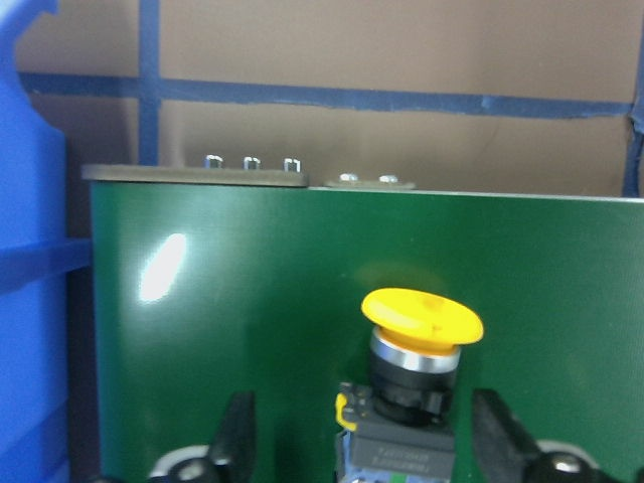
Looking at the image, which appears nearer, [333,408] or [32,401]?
[333,408]

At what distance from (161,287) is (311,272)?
0.179 ft

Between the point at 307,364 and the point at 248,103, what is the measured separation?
133mm

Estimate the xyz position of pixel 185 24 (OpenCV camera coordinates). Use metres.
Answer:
(-0.068, -0.106, 0.227)

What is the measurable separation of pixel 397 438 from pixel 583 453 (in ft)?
0.270

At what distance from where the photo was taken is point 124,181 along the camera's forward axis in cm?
16.6

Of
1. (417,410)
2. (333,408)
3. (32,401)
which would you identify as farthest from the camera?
(32,401)

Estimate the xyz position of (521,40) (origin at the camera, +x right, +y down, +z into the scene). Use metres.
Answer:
(0.097, -0.100, 0.230)

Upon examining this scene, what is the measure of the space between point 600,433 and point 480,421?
74 millimetres

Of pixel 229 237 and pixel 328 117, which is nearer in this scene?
pixel 229 237

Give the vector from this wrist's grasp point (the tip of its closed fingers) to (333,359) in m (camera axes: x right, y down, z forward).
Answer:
(-0.009, -0.014, 0.013)

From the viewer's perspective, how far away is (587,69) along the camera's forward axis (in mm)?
233

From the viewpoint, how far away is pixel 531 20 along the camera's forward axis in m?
0.229

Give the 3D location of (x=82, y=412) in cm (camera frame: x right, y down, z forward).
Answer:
(-12.9, 9.0, 24.7)

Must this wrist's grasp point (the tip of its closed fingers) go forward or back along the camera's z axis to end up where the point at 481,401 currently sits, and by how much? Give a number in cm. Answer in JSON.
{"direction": "back", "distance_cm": 2.1}

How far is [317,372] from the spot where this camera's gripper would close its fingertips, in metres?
0.022

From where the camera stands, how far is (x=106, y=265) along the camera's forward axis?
168mm

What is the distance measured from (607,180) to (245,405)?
0.211 meters

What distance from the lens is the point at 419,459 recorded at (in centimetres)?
14.8

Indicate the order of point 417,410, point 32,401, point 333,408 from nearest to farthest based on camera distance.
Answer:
point 417,410 < point 333,408 < point 32,401

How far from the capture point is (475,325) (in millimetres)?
161

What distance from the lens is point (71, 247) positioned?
0.713 ft

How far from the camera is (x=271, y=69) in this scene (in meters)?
0.230

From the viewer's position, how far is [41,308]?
0.213 metres

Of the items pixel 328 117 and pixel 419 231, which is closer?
pixel 419 231

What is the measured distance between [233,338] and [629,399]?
151mm

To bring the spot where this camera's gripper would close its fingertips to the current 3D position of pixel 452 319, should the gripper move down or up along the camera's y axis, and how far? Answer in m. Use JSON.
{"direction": "up", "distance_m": 0.031}
